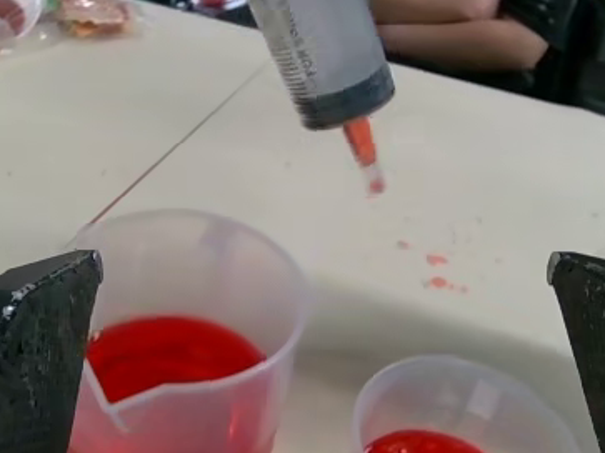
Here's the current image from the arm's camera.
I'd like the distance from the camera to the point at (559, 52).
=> 1165mm
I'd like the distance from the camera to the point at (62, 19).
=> 646mm
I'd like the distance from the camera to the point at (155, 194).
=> 456mm
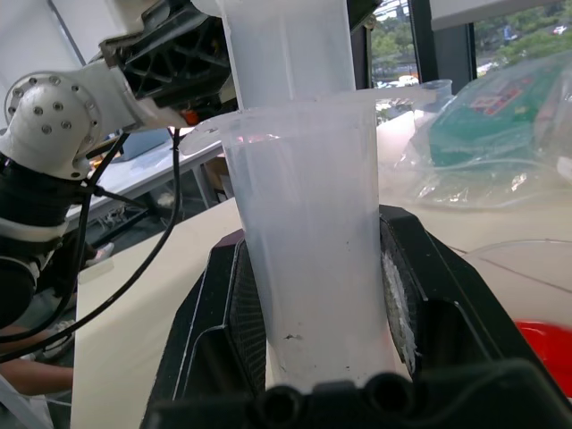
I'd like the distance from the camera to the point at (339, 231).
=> 77mm
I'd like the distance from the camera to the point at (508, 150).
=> 418mm
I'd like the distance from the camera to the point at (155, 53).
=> 123mm
